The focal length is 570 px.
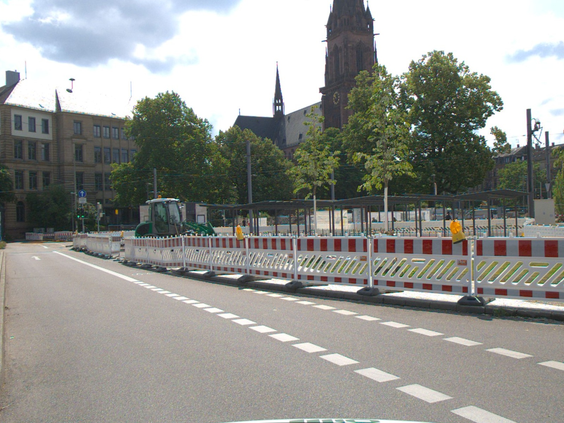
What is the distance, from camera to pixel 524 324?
25.9 ft

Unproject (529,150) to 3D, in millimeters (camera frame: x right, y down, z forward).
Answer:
(14171, -3342, 32002)

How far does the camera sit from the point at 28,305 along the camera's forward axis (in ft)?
36.9

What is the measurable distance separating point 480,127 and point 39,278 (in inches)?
2347

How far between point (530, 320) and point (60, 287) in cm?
1137

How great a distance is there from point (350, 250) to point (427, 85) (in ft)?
193

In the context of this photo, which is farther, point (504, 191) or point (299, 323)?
point (504, 191)

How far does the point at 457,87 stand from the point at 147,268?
56477 millimetres

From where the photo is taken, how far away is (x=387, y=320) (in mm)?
8250

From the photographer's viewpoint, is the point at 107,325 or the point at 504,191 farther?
the point at 504,191

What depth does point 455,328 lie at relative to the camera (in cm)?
743

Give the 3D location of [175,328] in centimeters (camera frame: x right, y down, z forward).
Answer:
(-151, 158, 818)

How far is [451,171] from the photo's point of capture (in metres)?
65.6

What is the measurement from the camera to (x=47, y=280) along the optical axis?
17568mm

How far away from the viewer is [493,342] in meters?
6.56

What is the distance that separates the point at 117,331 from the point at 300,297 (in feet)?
13.4

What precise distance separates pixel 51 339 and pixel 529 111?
30722mm

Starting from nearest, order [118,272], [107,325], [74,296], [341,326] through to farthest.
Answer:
[341,326] < [107,325] < [74,296] < [118,272]

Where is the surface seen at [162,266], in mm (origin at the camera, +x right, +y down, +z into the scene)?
(-4220, 1840, 20264)

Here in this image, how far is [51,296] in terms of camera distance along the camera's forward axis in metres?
12.9

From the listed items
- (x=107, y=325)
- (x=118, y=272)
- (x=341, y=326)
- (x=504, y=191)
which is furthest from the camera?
(x=504, y=191)

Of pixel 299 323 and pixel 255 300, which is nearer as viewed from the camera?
pixel 299 323

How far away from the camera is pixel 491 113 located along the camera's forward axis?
65.7 m
